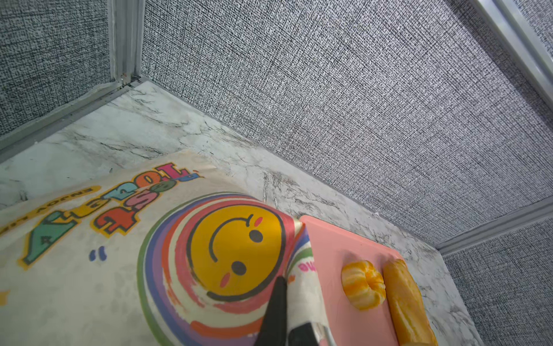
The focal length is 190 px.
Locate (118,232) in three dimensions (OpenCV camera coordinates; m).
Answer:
(-0.114, 0.035, 0.131)

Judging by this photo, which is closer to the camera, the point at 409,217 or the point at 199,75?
the point at 199,75

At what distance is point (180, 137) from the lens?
40.8 cm

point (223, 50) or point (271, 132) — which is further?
point (271, 132)

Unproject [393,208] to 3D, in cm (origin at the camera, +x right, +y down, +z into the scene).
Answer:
(39.2, 10.5, 69.8)

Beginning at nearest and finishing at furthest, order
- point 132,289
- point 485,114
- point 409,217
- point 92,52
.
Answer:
point 132,289, point 92,52, point 485,114, point 409,217

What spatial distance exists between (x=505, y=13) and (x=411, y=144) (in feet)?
0.90

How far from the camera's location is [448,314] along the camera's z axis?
561mm

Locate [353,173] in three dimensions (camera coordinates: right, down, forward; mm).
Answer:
(220, -13, 618)

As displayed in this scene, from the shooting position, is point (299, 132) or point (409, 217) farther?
point (409, 217)

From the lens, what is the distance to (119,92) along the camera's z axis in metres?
0.41

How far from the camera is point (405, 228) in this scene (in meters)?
0.75

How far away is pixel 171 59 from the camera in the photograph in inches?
17.97

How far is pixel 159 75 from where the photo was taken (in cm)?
47.7

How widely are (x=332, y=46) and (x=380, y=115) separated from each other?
7.98 inches

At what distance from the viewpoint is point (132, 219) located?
0.14 metres

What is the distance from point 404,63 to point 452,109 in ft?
0.58

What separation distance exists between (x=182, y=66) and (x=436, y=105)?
2.045ft

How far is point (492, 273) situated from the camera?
65.7 cm

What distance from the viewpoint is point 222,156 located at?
44.1cm

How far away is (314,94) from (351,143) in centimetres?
17.3

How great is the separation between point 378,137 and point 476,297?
0.65m

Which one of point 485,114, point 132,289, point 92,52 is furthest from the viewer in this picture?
point 485,114
